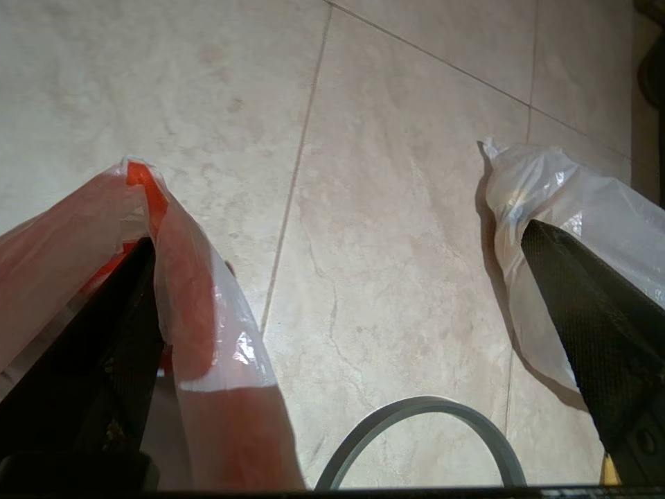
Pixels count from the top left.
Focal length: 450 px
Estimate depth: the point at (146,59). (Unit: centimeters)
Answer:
It's about 44.6 centimeters away.
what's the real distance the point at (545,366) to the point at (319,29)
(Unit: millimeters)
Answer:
Roughly 477 millimeters.
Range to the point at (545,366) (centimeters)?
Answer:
It's roughly 51.7 centimeters from the lens.
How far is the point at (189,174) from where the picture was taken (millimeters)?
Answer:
Approximately 438 millimeters.
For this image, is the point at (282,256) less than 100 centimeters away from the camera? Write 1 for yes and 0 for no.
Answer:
1
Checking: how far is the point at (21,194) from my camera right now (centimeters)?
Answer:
Close to 38.5 centimeters.
